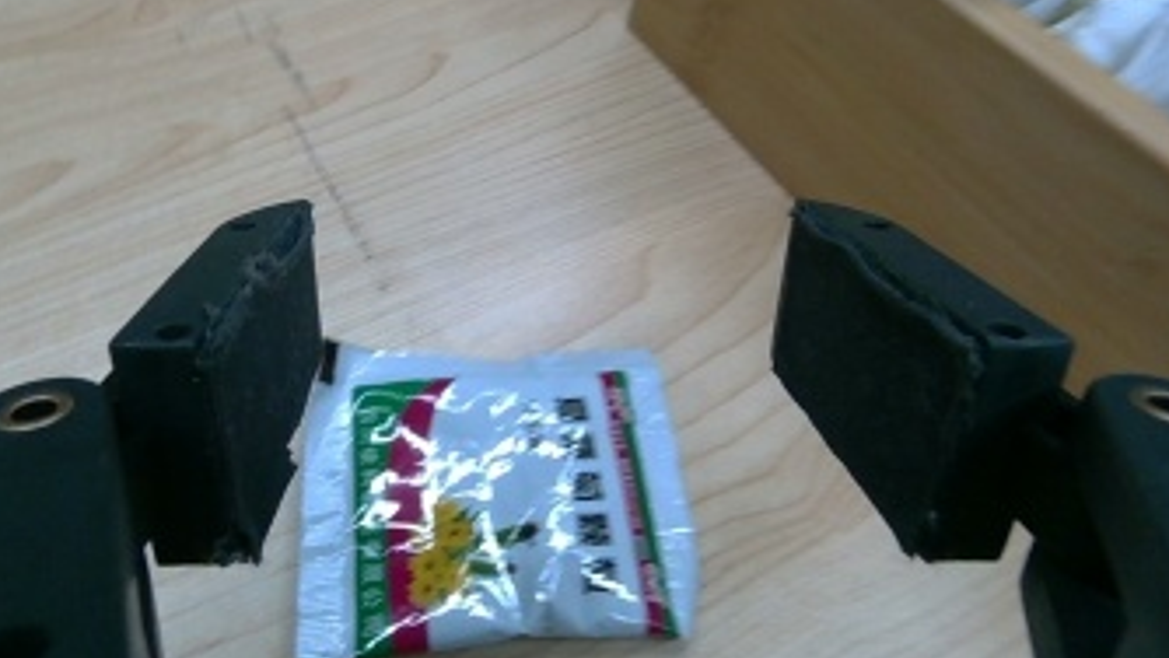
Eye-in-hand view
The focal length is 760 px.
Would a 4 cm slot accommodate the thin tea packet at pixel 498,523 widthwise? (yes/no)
No
